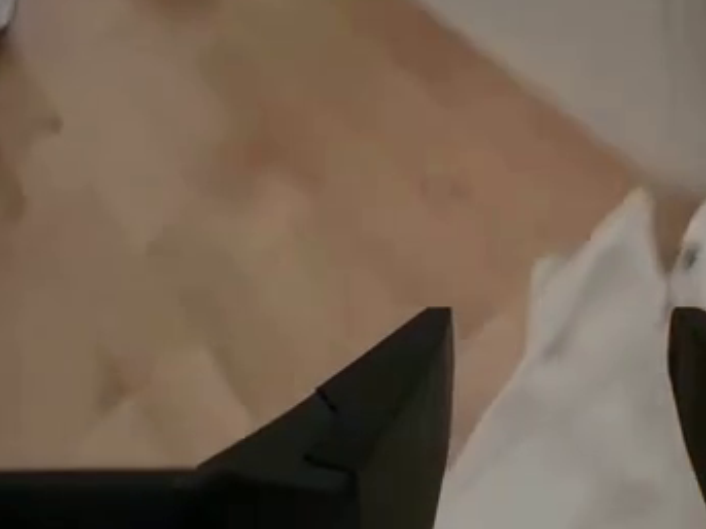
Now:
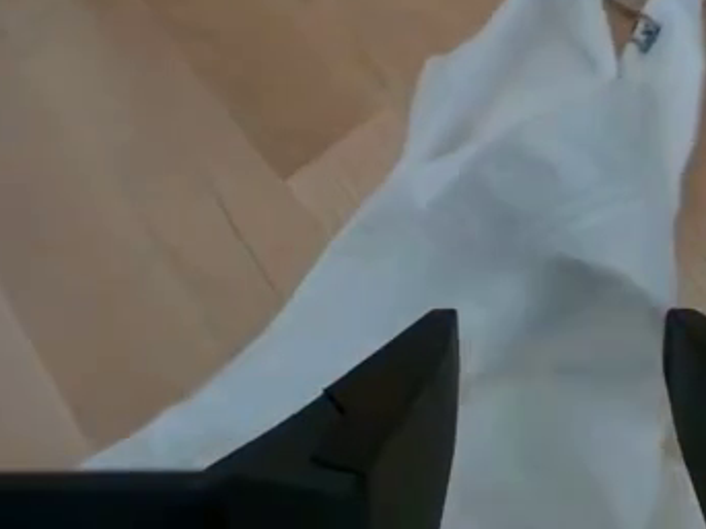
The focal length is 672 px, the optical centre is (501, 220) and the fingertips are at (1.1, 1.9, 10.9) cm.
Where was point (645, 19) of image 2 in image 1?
[685, 247]
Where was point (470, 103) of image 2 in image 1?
[568, 319]
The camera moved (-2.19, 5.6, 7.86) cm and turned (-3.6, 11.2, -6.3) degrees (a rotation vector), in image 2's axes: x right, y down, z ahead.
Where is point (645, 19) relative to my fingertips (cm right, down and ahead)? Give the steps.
In image 1: (685, 247)
Lens distortion: small
Without the rotation = (685, 247) rotated by (3.6, -11.2, 6.3) degrees = (548, 217)
Disparity in y = 217 − 19 = 198 px
Pixels from centre = 217 − 220 = -3 px
Depth = (focal length × move down − pixels from centre × move ahead) / disparity = (672 × 5.6 − (-3) × 7.86) / 198 = (3763.2 − (-23.58)) / 198 = 3786.78 / 198 = 19.1 cm
Right of the camera = (x − centre x) × depth / focal length = (645 − 501) × 19.1 / 672 = 4.1 cm
Down from the camera = (y − centre y) × depth / focal length = (19 − 220) × 19.1 / 672 = -5.7 cm
Offset = (right, down, depth) − fingertips = (4.1, -5.7, 19.1) − (1.1, 1.9, 10.9) = (3.0, -7.6, 8.2) cm
Is that point where the fingertips would close? no
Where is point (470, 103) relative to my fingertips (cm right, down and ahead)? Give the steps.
In image 1: (568, 319)
Lens distortion: small
Without the rotation = (568, 319) rotated by (3.6, -11.2, 6.3) degrees = (428, 276)
Disparity in y = 276 − 103 = 173 px
Pixels from centre = 276 − 220 = 56 px
Depth = (focal length × move down − pixels from centre × move ahead) / disparity = (672 × 5.6 − 56 × 7.86) / 173 = (3763.2 − 440.16) / 173 = 3323.04 / 173 = 19.2 cm
Right of the camera = (x − centre x) × depth / focal length = (470 − 501) × 19.2 / 672 = -0.9 cm
Down from the camera = (y − centre y) × depth / focal length = (103 − 220) × 19.2 / 672 = -3.3 cm
Offset = (right, down, depth) − fingertips = (-0.9, -3.3, 19.2) − (1.1, 1.9, 10.9) = (-2.0, -5.2, 8.3) cm
Is that point where the fingertips would close? no
